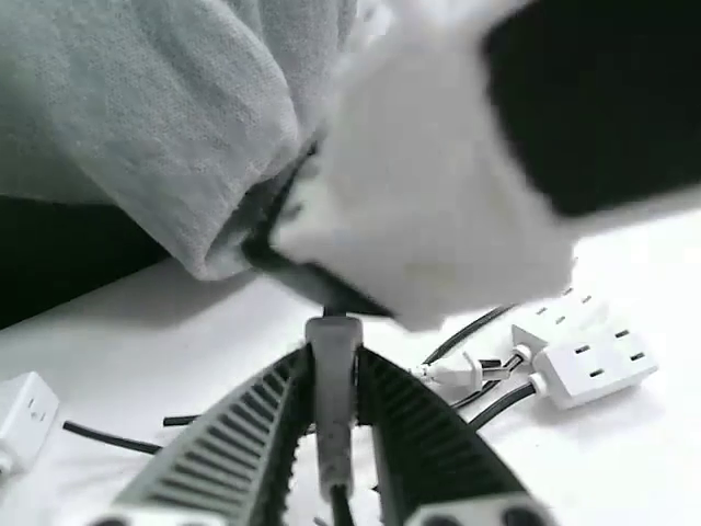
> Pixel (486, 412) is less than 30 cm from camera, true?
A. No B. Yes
B
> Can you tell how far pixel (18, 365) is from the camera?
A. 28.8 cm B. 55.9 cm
A
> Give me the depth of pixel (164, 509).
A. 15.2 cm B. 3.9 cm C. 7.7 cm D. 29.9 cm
C
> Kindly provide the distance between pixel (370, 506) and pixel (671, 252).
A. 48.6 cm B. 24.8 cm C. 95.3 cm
B
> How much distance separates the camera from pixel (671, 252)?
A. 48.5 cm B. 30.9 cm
B
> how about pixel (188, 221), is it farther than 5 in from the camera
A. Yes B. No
A
